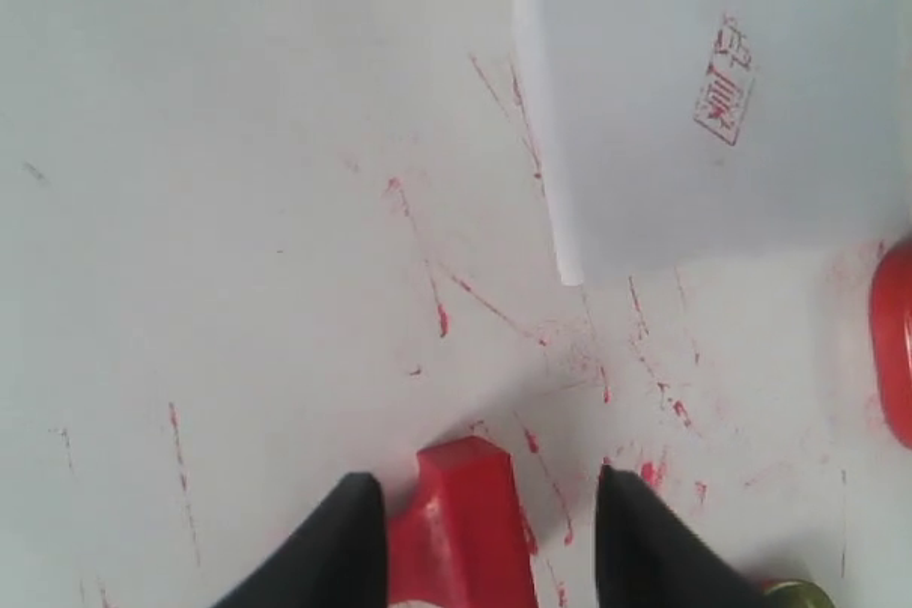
(1) If the camera were level and pointing due south, would the red stamp be toward the west or east?
Solution: West
(2) Would moving the gripper right in the camera's view bring it closer to the red stamp?
Solution: Yes
